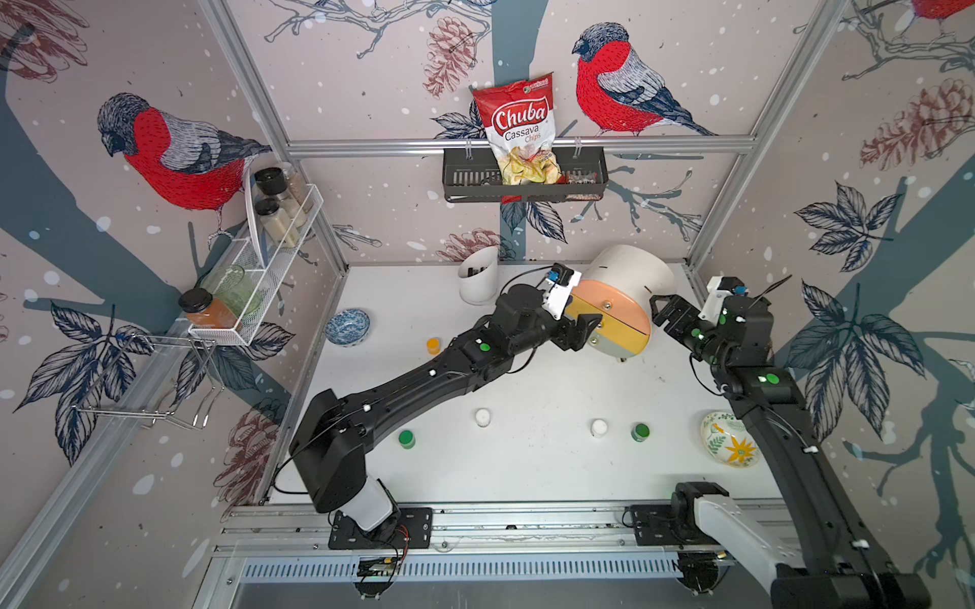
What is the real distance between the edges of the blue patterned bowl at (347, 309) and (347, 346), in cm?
10.4
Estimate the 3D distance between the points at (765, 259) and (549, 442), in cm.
71.3
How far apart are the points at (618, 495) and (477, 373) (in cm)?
49.6
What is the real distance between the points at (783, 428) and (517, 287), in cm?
39.2
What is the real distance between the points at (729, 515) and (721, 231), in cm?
83.9
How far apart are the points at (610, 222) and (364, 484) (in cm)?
100.3
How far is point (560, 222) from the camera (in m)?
1.182
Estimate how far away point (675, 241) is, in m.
1.227
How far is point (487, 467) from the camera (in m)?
0.821
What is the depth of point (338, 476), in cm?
41.2
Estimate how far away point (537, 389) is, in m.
0.934
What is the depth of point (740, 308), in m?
0.539
